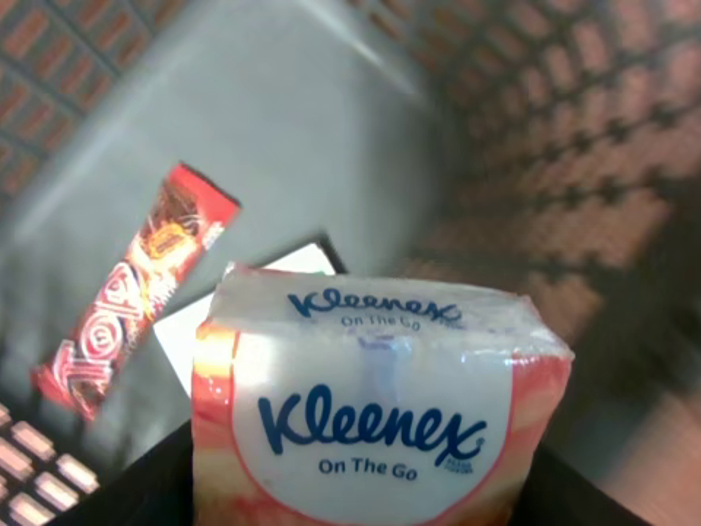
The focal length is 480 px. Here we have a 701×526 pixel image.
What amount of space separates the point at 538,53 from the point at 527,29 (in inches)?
0.53

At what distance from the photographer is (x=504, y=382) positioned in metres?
0.062

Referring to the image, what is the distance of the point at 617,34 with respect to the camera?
215 mm

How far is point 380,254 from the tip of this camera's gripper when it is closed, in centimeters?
25.6

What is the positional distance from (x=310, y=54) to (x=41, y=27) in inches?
6.71

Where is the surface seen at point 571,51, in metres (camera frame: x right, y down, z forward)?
(0.111, -0.106, 0.238)

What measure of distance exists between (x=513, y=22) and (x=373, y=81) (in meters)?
0.120

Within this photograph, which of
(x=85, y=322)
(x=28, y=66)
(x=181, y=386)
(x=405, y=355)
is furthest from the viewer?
(x=181, y=386)

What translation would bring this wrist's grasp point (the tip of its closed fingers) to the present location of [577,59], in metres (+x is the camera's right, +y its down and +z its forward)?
(0.116, -0.136, 0.143)

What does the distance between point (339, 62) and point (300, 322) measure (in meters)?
0.327

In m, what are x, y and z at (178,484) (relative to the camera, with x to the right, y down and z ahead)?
(-0.025, 0.033, 0.069)

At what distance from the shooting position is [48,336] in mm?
326

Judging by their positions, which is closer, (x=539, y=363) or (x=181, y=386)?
(x=539, y=363)

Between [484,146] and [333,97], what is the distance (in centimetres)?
11.5

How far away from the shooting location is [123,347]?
31.9 centimetres

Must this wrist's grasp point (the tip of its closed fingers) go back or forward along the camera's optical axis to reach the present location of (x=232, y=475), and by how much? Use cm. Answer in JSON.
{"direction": "back", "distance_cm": 3.0}

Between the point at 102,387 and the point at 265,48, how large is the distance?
0.265 meters

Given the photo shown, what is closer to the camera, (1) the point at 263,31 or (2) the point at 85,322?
(2) the point at 85,322

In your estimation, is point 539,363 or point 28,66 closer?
point 539,363

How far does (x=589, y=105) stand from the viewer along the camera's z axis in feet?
0.794

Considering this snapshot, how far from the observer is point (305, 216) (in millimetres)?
345

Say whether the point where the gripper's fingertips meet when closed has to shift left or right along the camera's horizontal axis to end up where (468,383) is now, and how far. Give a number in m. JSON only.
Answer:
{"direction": "right", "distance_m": 0.017}

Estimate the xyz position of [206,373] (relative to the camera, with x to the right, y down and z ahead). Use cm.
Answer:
(-1.8, 1.4, 6.0)

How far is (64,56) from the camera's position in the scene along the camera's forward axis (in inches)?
10.62

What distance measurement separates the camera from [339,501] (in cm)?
6.5

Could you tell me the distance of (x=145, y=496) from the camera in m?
0.060

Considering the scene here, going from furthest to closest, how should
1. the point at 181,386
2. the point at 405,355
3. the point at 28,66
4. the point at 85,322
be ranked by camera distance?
the point at 181,386, the point at 85,322, the point at 28,66, the point at 405,355
